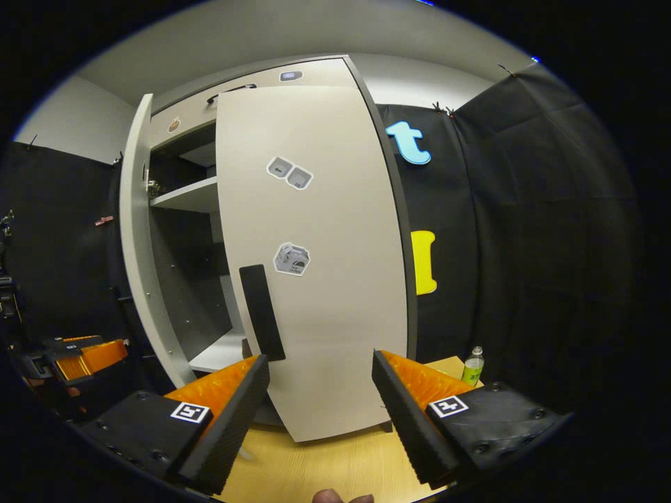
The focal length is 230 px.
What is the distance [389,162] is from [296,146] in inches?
6.04

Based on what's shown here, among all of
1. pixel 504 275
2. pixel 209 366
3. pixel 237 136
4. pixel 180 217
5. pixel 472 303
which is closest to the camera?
pixel 237 136

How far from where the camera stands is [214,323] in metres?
0.57

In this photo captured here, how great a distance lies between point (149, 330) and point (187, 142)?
0.49m

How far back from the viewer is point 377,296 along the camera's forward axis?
1.108 ft

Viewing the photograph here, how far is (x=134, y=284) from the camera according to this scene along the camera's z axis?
0.29 metres

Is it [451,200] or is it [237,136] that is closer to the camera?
[237,136]

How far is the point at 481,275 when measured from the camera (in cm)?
95.6

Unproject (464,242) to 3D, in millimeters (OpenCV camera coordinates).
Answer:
(641, -56, 976)

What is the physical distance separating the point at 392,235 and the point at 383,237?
15 millimetres

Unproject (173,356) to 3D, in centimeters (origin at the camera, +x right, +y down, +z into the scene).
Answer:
(-34.9, 26.4, 34.3)

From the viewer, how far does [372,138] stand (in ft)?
1.07

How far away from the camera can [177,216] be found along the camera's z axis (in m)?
0.48

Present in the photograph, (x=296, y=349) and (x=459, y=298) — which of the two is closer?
(x=296, y=349)

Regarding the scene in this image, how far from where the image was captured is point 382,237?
1.096 feet

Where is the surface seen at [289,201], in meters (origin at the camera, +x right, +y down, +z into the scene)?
(-0.068, -0.085, 0.321)

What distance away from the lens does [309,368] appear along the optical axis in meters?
0.34

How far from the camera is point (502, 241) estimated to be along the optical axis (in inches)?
31.85

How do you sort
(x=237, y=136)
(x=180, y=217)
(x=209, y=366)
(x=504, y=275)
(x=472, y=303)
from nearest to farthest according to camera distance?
(x=237, y=136)
(x=209, y=366)
(x=180, y=217)
(x=504, y=275)
(x=472, y=303)

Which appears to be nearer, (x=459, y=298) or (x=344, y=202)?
(x=344, y=202)

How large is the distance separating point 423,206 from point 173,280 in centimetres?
102.0

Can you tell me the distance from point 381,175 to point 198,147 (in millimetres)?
463

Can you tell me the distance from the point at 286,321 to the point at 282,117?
390mm
